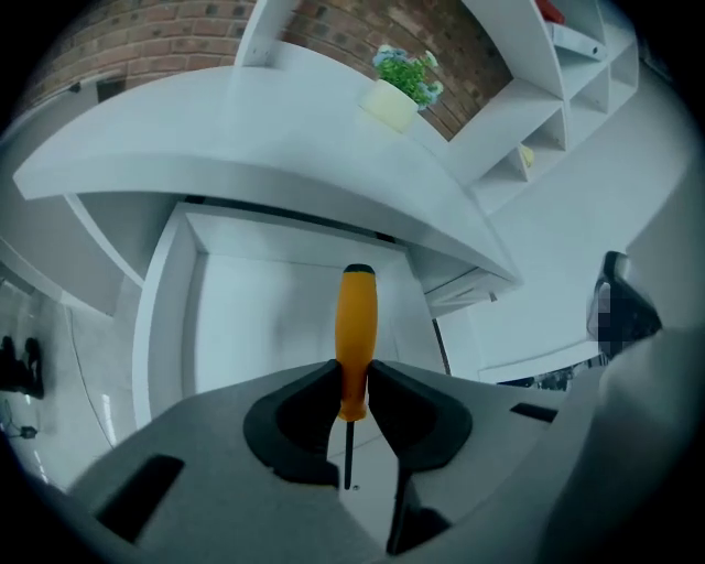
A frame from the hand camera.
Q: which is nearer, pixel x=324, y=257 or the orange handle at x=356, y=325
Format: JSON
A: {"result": "orange handle at x=356, y=325"}
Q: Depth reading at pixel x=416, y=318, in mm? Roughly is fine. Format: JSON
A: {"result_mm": 257}
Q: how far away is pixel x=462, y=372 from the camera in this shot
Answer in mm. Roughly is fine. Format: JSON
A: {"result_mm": 968}
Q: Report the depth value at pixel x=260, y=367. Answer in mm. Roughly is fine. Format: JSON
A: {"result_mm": 179}
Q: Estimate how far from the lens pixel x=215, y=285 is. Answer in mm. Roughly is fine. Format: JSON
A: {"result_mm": 183}
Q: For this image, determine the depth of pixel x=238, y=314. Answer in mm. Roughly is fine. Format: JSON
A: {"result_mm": 187}
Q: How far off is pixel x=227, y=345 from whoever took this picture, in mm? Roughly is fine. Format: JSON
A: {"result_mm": 166}
